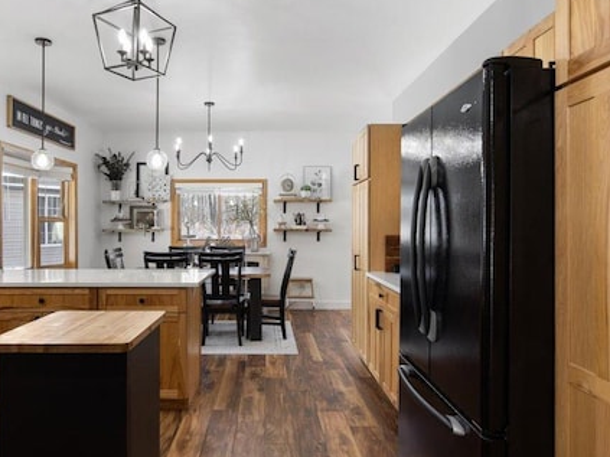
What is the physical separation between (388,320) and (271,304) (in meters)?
2.75

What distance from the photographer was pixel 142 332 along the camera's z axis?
1.78m

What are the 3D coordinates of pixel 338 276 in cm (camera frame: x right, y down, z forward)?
(51, 76, 760)

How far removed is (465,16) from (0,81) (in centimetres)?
419

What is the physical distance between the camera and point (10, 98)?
460 centimetres

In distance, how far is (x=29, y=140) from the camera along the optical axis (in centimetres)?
502

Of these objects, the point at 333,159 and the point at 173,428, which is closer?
the point at 173,428

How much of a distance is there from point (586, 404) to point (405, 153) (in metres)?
1.29

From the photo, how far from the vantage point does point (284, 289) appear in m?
5.57

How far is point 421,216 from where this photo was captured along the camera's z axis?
1.96 metres

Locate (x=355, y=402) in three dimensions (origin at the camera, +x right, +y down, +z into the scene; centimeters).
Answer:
(36, 129, 353)

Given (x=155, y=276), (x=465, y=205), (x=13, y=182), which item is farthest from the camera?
(x=13, y=182)

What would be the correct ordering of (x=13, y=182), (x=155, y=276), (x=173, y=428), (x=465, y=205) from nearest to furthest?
1. (x=465, y=205)
2. (x=173, y=428)
3. (x=155, y=276)
4. (x=13, y=182)

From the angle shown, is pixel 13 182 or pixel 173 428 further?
pixel 13 182

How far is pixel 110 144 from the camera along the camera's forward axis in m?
7.34

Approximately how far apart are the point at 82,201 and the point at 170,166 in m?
1.45

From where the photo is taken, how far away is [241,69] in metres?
4.58

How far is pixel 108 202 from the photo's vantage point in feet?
23.7

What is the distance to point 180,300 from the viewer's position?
128 inches

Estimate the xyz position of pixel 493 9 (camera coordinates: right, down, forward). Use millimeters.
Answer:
(1239, -1450, 3326)

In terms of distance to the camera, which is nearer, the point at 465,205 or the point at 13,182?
the point at 465,205

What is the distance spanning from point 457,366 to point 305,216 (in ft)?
19.6

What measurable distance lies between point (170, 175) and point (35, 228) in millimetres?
2483
